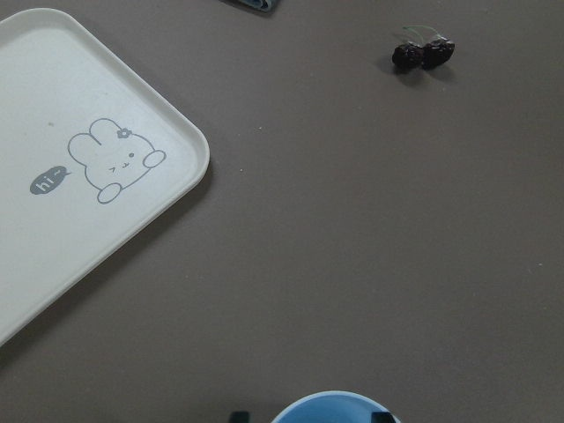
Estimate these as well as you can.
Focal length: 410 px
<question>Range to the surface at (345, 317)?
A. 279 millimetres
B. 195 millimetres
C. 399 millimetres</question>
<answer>A</answer>
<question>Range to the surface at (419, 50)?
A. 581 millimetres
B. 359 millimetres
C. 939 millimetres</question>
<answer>B</answer>
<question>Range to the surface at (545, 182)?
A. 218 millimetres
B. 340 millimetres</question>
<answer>B</answer>
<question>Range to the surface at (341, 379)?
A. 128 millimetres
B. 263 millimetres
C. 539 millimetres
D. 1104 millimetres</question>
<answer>B</answer>
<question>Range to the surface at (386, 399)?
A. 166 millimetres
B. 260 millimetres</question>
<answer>B</answer>
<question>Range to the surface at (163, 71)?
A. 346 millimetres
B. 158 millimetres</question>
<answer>A</answer>
